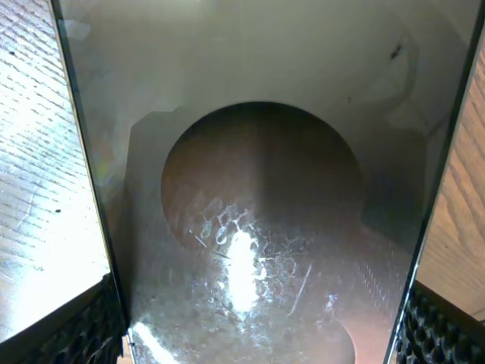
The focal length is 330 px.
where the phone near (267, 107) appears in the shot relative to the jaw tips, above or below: above
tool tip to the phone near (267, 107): 5.7 cm
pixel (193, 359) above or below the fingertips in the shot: below
